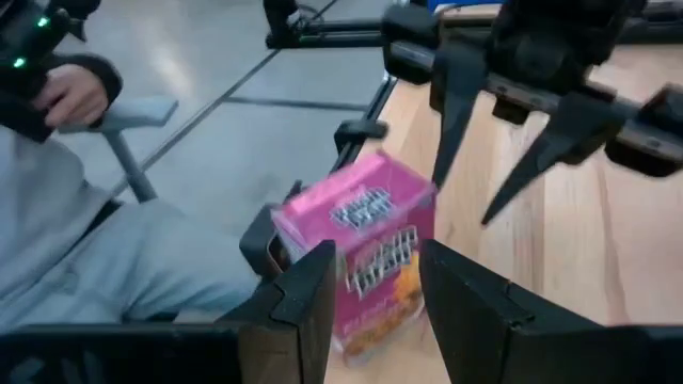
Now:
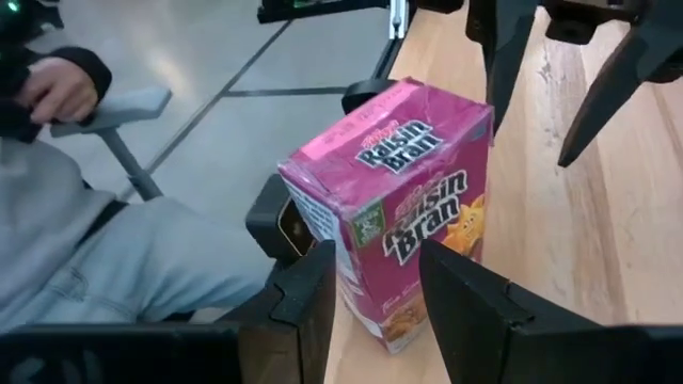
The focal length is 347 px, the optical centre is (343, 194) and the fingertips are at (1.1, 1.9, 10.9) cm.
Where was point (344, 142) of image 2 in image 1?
[323, 200]
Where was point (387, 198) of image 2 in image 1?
[349, 247]
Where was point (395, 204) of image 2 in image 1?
[355, 251]
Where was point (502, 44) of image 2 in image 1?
[447, 128]
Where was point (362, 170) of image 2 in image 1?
[333, 224]
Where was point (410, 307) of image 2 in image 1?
[367, 330]
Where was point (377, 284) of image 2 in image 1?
[340, 310]
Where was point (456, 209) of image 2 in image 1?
[408, 254]
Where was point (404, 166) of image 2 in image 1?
[365, 223]
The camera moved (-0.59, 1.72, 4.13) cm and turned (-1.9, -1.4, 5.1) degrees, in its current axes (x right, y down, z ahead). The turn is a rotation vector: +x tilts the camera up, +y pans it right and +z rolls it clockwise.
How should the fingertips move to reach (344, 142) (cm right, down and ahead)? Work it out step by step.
In image 1: (323, 200)
Lens distortion: small
Corrected for the turn = (323, 200) rotated by (1.9, 1.4, -5.1) degrees = (332, 190)
Disparity in y = 190 - 142 = 48 px
Pixels from centre = 190 - 194 = -4 px
Depth = (focal length * move down - pixels from centre * move ahead) / disparity = (347 * 1.72 - (-4) * 4.13) / 48 = (596.84 - (-16.52)) / 48 = 613.36 / 48 = 12.8 cm
Right of the camera = (x - centre x) * depth / focal length = (344 - 343) * 12.8 / 347 = 0.0 cm
Down from the camera = (y - centre y) * depth / focal length = (142 - 194) * 12.8 / 347 = -1.9 cm
From the fingertips = (right, down, depth) - fingertips = (0.0, -1.9, 12.8) - (1.1, 1.9, 10.9) = (-1.1, -3.8, 1.9) cm
Between the fingers? no
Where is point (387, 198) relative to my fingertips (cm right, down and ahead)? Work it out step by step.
In image 1: (349, 247)
Lens distortion: small
Corrected for the turn = (349, 247) rotated by (1.9, 1.4, -5.1) degrees = (362, 234)
Disparity in y = 234 - 198 = 36 px
Pixels from centre = 234 - 194 = 40 px
Depth = (focal length * move down - pixels from centre * move ahead) / disparity = (347 * 1.72 - 40 * 4.13) / 36 = (596.84 - 165.2) / 36 = 431.64 / 36 = 12.0 cm
Right of the camera = (x - centre x) * depth / focal length = (387 - 343) * 12.0 / 347 = 1.5 cm
Down from the camera = (y - centre y) * depth / focal length = (198 - 194) * 12.0 / 347 = 0.1 cm
From the fingertips = (right, down, depth) - fingertips = (1.5, 0.1, 12.0) - (1.1, 1.9, 10.9) = (0.4, -1.8, 1.1) cm
Between the fingers? no
